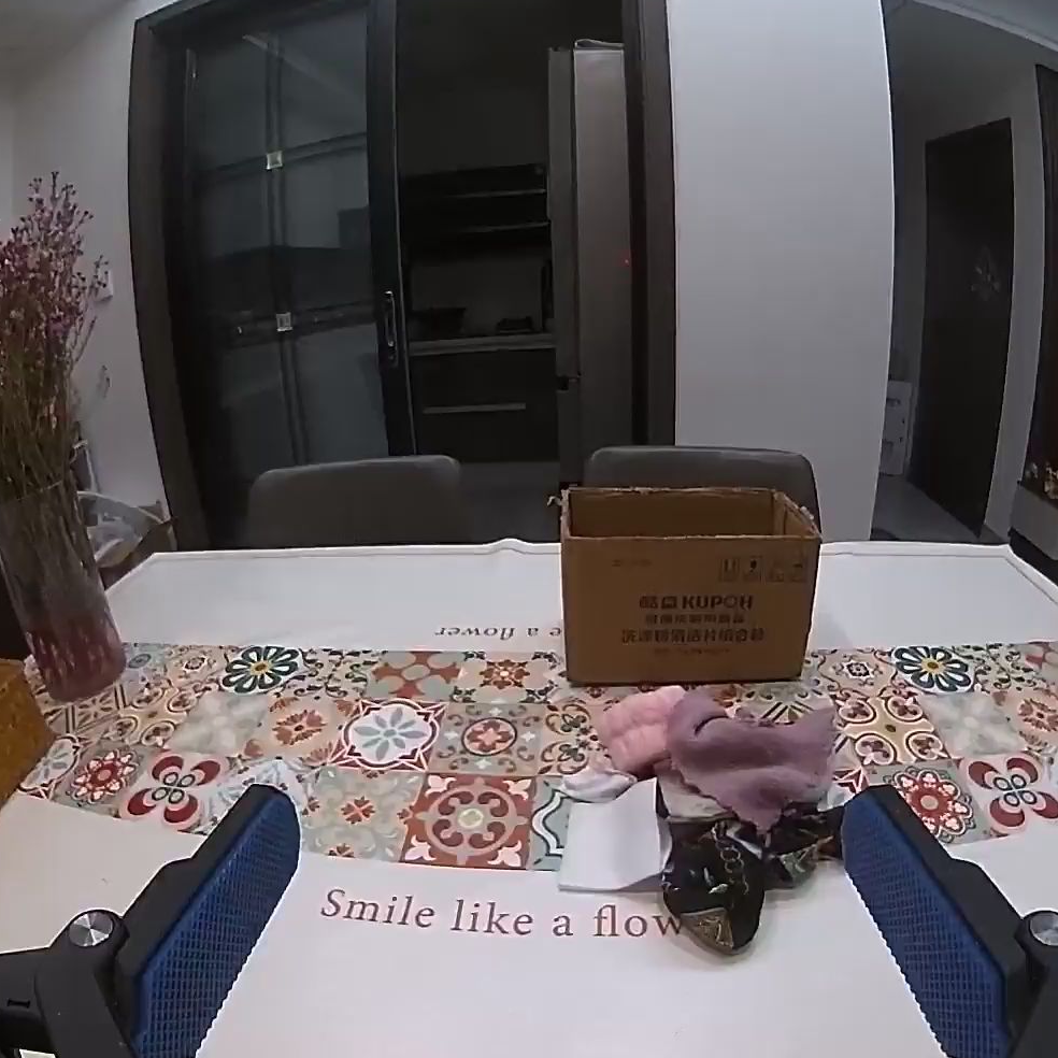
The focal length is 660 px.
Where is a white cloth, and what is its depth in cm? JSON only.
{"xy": [616, 839], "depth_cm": 44.8}
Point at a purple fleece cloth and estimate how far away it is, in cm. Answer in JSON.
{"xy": [753, 766], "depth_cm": 44.4}
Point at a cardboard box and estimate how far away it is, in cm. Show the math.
Location: (675, 582)
Edge pixels: (562, 585), (815, 585)
Apparent span = 815 - 562 = 253 px
Physical span ≈ 22.8 cm
Distance from the camera = focal length * physical span / apparent span = 660 * 22.8 / 253 = 59.5 cm
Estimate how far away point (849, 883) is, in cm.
40.2
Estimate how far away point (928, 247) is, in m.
3.01
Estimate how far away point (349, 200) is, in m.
1.51
